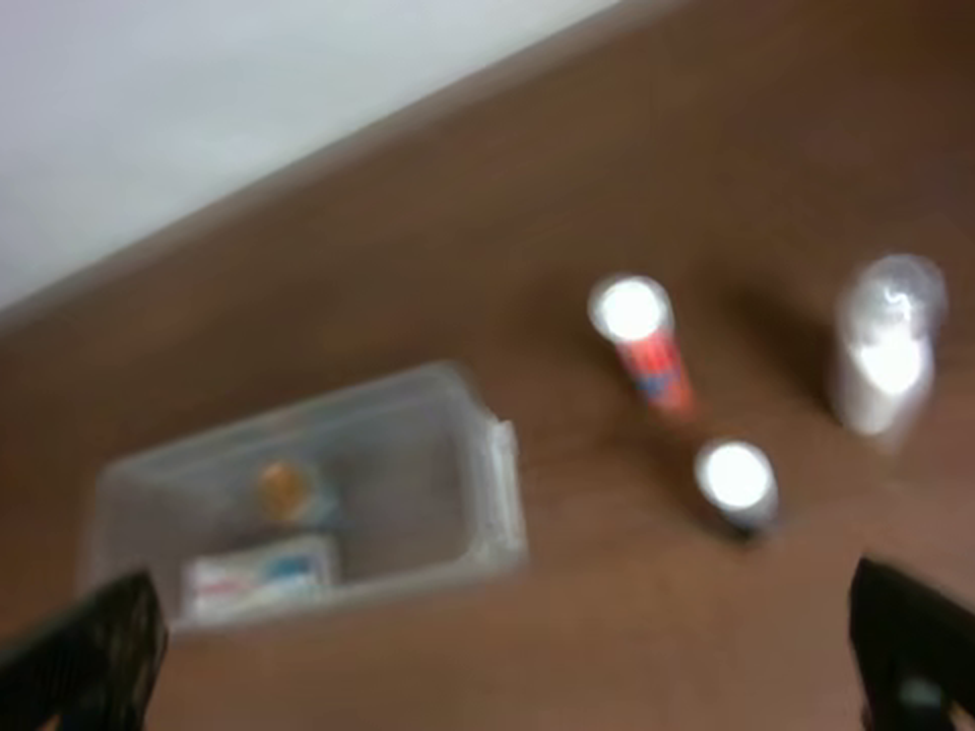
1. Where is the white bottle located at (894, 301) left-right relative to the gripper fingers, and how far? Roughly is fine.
8 in to the right
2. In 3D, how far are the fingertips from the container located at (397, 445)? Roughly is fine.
about 17 in
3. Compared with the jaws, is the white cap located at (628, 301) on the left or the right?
right
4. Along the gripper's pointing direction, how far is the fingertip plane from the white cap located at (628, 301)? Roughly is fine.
about 10 in
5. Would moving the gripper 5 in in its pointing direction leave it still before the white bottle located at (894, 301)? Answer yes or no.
yes
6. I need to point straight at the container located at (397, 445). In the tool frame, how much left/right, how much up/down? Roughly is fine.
3 in to the left, then 8 in down
